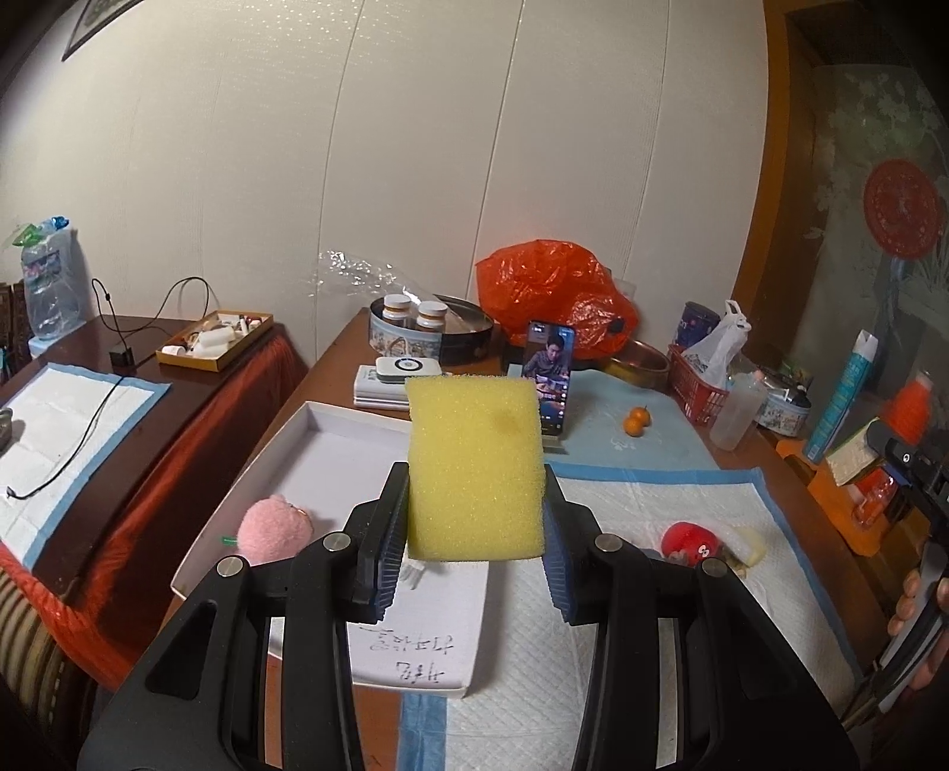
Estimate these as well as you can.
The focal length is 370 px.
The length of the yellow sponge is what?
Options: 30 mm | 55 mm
55 mm

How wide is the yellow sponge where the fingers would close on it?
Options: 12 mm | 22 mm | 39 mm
39 mm

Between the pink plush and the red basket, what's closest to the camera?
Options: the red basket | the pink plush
the pink plush

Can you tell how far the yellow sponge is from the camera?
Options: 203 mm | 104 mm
104 mm

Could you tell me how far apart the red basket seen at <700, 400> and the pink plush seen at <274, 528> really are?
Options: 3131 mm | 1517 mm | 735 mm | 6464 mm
735 mm

